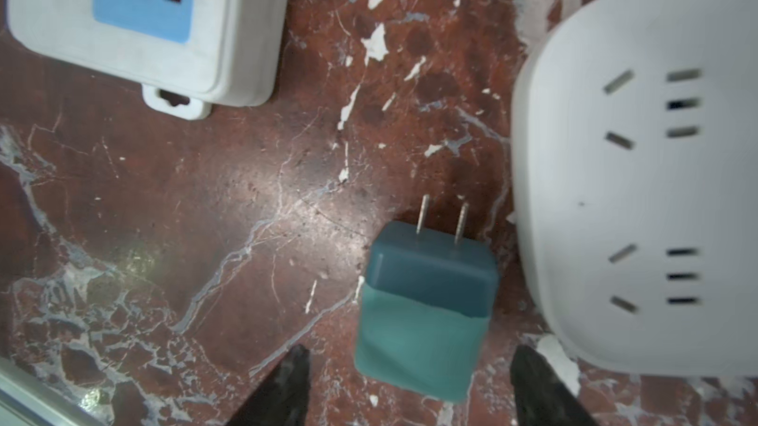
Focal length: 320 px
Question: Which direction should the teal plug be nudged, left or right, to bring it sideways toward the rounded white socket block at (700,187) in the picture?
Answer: Right

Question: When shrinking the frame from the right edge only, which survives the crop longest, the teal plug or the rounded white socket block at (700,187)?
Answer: The teal plug

